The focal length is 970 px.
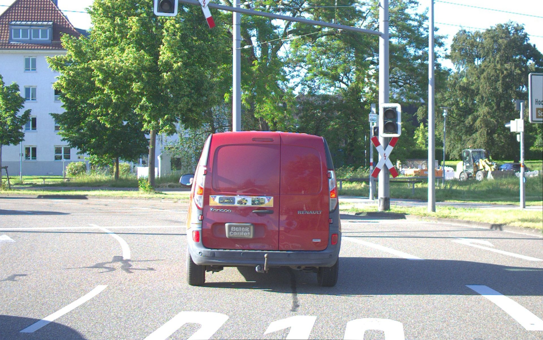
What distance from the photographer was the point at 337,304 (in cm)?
998

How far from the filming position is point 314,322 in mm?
8955

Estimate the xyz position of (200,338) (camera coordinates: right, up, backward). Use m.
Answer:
(-0.57, -1.41, -8.02)

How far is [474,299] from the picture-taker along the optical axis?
10488 millimetres

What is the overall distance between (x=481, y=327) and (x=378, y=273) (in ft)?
13.1

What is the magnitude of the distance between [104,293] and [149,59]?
2905 cm

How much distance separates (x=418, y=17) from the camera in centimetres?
5812

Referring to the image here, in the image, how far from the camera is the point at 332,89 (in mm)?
55189

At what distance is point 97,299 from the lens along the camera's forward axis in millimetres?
10107

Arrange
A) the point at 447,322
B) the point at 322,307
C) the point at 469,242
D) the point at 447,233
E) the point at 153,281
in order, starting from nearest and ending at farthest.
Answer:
the point at 447,322 < the point at 322,307 < the point at 153,281 < the point at 469,242 < the point at 447,233

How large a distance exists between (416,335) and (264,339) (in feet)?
4.30

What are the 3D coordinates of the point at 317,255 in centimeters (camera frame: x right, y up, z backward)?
(51, -94, -1030)

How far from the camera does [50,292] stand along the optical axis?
10500mm

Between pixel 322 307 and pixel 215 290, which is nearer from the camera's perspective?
pixel 322 307

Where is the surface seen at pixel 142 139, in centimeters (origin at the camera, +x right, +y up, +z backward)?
(-729, 155, -5540)

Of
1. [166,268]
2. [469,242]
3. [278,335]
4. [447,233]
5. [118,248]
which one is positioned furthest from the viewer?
[447,233]

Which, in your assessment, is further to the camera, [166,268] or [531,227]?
[531,227]

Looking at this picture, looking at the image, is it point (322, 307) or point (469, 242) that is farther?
point (469, 242)

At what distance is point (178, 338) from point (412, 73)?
5309cm

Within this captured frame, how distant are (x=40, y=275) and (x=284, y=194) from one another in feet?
11.9

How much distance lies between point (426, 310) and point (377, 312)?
527 mm

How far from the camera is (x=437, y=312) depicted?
375 inches

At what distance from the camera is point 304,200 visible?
10285 mm
